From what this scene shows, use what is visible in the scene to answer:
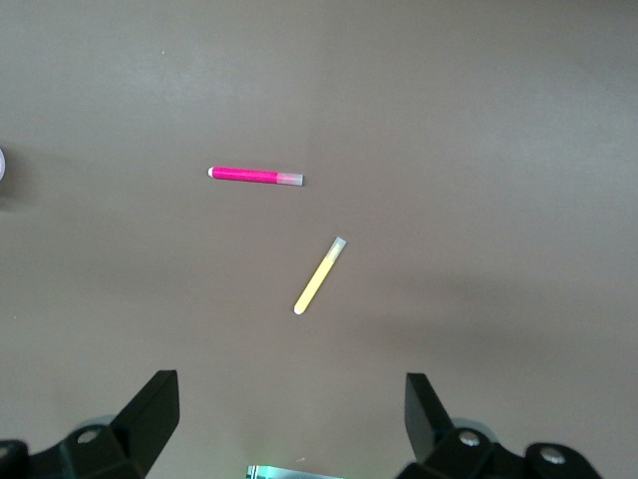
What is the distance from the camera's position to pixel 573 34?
0.508 meters

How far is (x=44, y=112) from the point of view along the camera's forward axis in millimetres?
542

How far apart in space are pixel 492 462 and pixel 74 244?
2.095 feet

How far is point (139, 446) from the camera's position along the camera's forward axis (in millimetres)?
117

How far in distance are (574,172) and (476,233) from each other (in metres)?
0.160

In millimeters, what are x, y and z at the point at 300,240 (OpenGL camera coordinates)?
(-31, 0, -571)

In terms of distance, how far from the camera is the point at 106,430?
4.23 inches

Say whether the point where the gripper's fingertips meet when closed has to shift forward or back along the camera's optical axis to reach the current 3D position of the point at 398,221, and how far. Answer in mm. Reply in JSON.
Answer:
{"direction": "forward", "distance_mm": 399}

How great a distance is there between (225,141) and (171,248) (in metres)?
0.180

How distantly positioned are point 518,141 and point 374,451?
1.755 ft

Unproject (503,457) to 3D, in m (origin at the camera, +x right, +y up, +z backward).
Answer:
(0.049, -0.059, -0.103)

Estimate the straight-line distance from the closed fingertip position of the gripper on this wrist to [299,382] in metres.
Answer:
0.482

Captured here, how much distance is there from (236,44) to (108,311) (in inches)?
17.43

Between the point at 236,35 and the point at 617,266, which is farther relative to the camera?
the point at 617,266

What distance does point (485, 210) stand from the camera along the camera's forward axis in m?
0.556

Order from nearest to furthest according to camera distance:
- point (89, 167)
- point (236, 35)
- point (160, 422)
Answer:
point (160, 422)
point (236, 35)
point (89, 167)

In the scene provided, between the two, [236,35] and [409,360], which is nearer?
[236,35]

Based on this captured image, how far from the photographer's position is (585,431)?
0.623 m

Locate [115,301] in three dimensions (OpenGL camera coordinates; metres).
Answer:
(-0.320, -0.094, -0.595)

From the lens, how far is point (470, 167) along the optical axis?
0.545m

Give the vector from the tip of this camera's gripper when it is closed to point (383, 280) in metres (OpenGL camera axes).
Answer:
(0.103, 0.000, -0.416)

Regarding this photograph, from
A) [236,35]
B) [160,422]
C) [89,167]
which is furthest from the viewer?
[89,167]

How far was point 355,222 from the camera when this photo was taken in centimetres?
56.4

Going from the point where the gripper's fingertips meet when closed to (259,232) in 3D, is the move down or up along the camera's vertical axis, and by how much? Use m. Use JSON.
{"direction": "up", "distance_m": 0.073}

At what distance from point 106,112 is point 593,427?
2.931 ft

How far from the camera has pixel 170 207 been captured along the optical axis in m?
0.565

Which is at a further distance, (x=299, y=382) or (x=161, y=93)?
(x=299, y=382)
